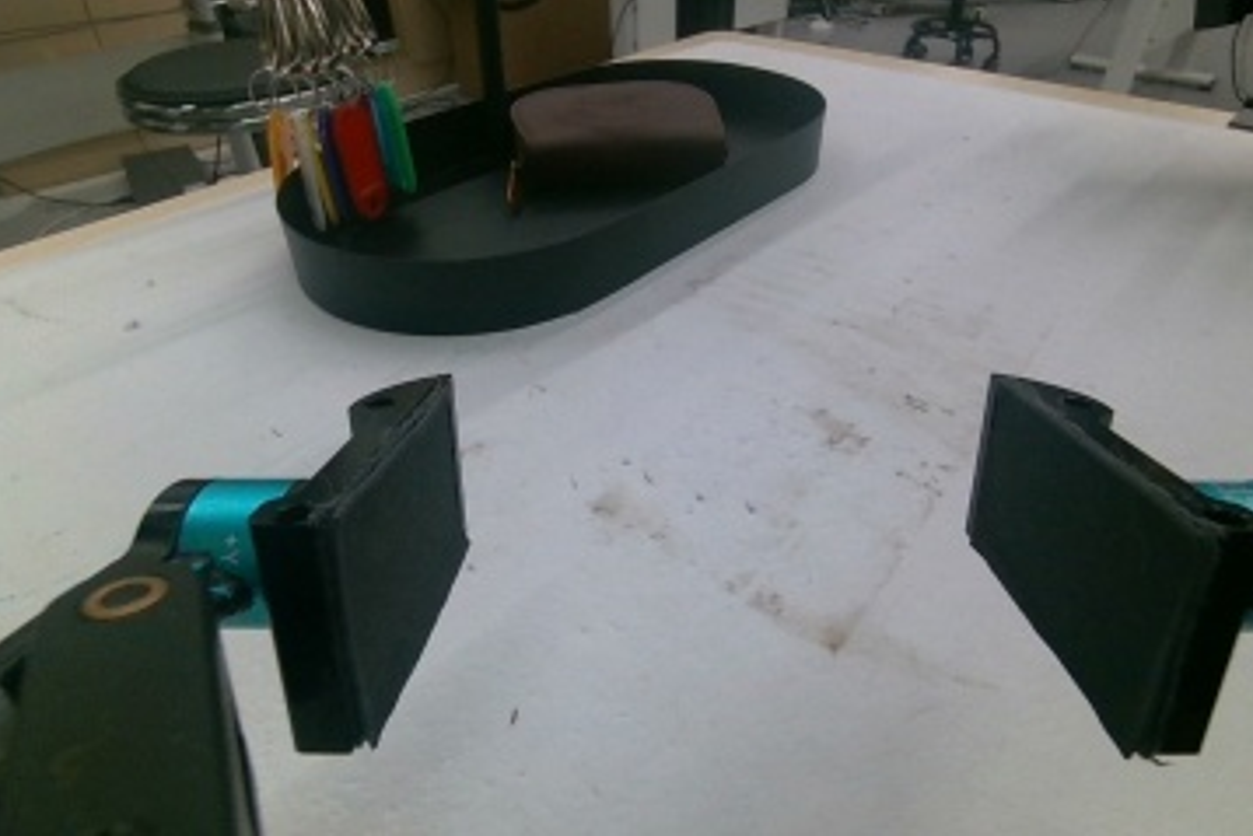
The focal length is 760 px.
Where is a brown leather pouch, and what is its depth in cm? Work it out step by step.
Pixel: (621, 134)
Endpoints: (517, 148), (722, 124)
Apparent size = sqrt((722 - 517)^2 + (148 - 124)^2) = 206 px
True size ≈ 10.2 cm
Distance = focal length * true size / apparent size = 760 * 10.2 / 206 = 37.6 cm
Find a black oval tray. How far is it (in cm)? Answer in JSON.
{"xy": [463, 267], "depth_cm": 25.7}
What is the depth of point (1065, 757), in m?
0.149
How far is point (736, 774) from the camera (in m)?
0.146
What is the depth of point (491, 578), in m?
0.185
